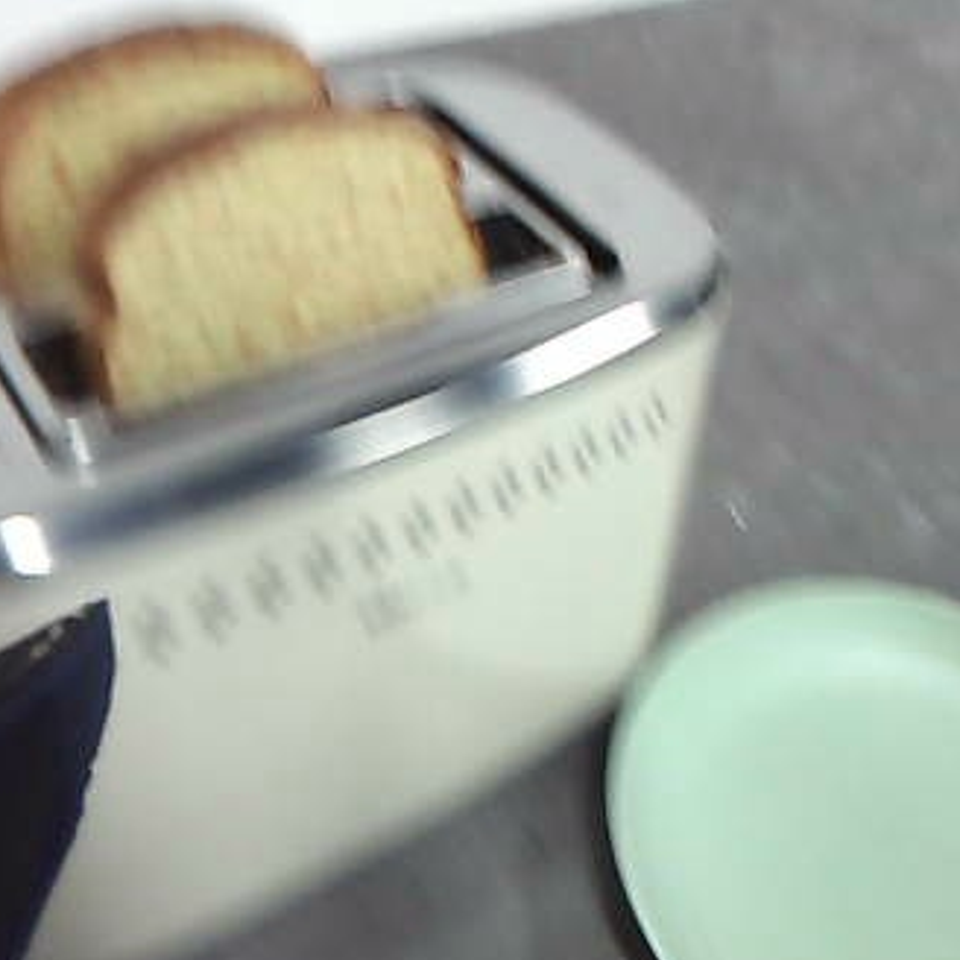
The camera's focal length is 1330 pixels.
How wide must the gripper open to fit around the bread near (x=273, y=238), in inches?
I'd say 2.3 inches.
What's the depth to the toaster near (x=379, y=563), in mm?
It's about 330 millimetres away.
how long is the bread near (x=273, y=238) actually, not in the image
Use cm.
Around 9.8 centimetres, longest side.
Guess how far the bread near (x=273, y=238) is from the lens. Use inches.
Its depth is about 12.7 inches.
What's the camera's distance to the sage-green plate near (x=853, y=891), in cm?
Around 43.2 centimetres.
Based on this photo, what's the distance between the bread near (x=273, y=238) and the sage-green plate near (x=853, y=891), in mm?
Somewhere around 281 millimetres.
